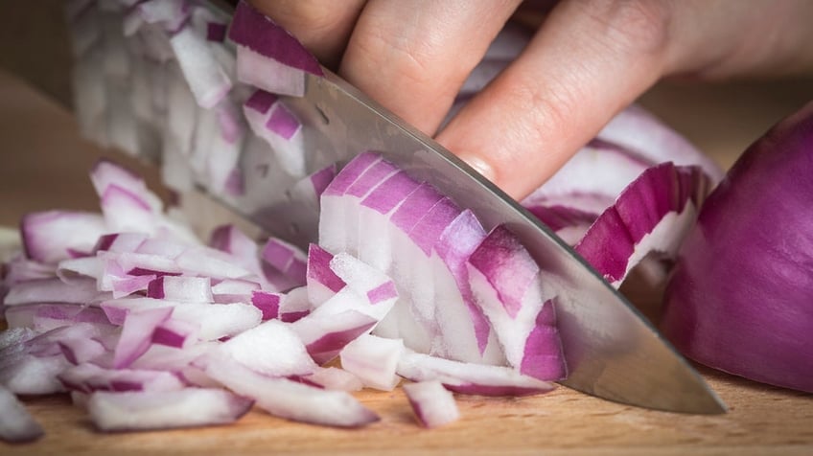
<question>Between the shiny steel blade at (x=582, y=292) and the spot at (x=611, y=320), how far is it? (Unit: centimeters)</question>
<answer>Around 0.7 cm, point to point.</answer>
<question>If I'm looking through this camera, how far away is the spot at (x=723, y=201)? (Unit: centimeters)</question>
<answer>26.4 cm from the camera.</answer>
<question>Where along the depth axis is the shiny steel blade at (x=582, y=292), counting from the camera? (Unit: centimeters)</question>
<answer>Roughly 24.4 cm from the viewpoint.</answer>
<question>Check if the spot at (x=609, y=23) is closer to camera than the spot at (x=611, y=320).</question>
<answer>no</answer>
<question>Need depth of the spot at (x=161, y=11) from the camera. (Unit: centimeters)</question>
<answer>I'd say 29.5 cm.</answer>
